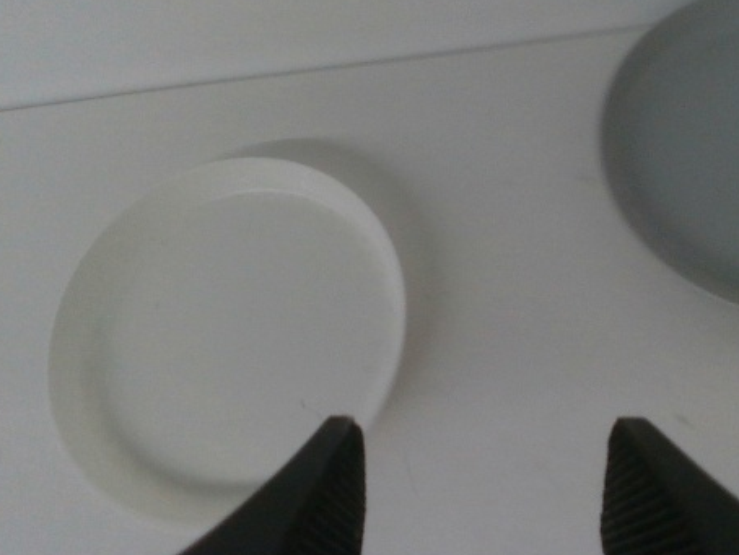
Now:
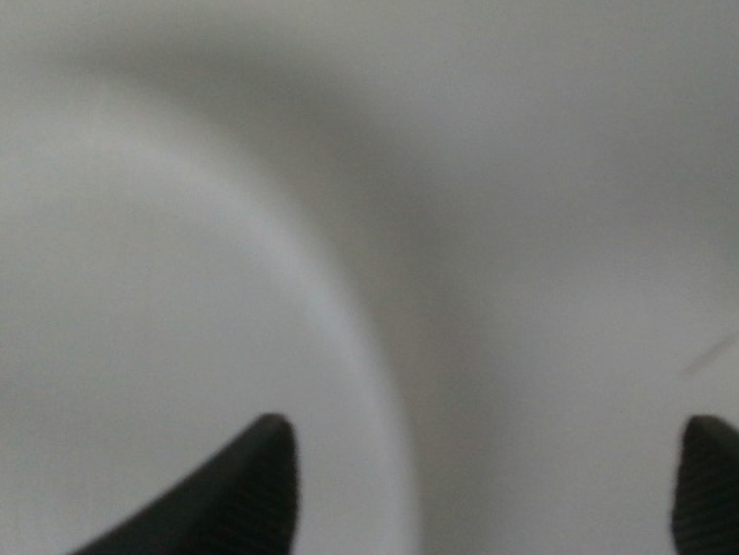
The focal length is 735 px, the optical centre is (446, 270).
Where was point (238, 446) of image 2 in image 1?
on the gripper
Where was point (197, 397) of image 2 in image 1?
out of view
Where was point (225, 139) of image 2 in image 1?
out of view
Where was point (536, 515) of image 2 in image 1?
out of view
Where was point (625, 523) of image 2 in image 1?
out of view
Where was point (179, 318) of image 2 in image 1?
out of view
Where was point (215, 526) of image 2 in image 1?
on the gripper
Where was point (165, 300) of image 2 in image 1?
out of view
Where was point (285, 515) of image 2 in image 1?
on the gripper
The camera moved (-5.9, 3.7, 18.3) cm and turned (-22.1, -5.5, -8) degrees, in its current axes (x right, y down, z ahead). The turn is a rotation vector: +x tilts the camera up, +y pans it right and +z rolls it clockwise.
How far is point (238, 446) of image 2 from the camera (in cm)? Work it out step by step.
Same point in image 1: it moves with the camera, so can't triangulate
Estimated depth ≈ 10.0 cm
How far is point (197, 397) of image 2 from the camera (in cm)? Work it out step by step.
Same point in image 1: out of view, so can't triangulate
Estimated depth ≈ 20.0 cm
